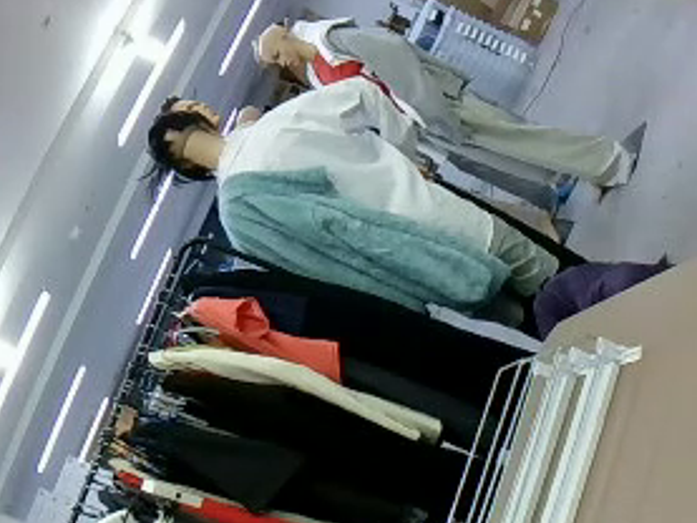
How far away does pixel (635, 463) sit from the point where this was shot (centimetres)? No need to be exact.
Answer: 83
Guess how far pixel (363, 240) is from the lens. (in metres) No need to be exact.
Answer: 1.71
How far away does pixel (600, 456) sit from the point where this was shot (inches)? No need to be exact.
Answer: 36
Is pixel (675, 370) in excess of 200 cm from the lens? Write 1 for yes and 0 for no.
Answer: 0
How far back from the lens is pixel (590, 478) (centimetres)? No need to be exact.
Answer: 92
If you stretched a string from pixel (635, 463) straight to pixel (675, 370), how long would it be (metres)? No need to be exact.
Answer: 0.10
